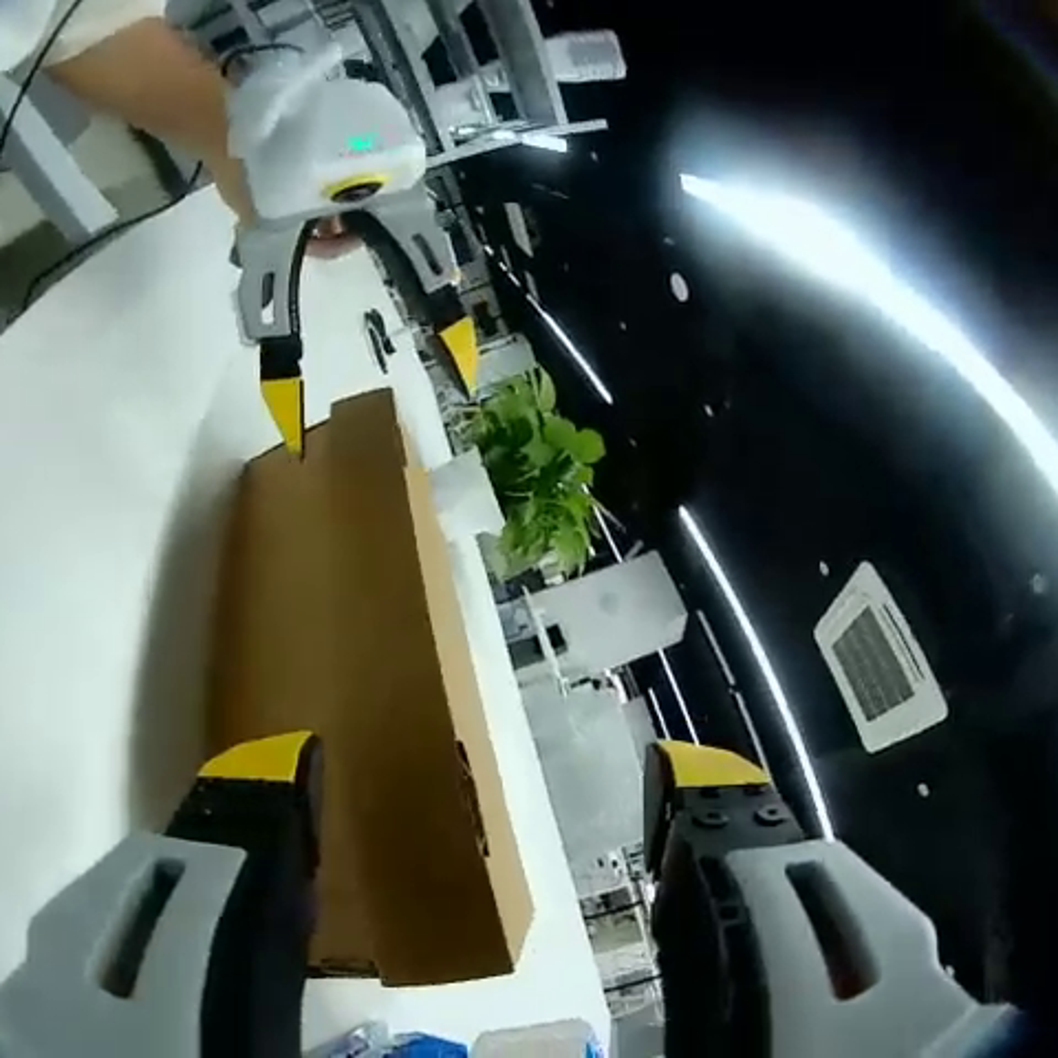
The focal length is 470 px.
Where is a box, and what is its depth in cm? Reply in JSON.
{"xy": [340, 638], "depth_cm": 18.0}
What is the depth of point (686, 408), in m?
3.494
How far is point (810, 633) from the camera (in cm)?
255.2
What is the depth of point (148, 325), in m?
0.202
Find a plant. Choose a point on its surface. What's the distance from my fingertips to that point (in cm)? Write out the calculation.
Where the fingertips would meet: pixel (507, 727), depth: about 12.8 cm
Plant: pixel (536, 457), depth: about 73.5 cm
Forward = object depth - fingertip depth = 73.5 - 12.8 = 60.7 cm
Right of the fingertips: about 9.7 cm
Down from the fingertips: about -18.6 cm
Straight-line distance = sqrt(forward^2 + right^2 + down^2) = sqrt(60.7^2 + 9.7^2 + (-18.6)^2) = 64.2 cm
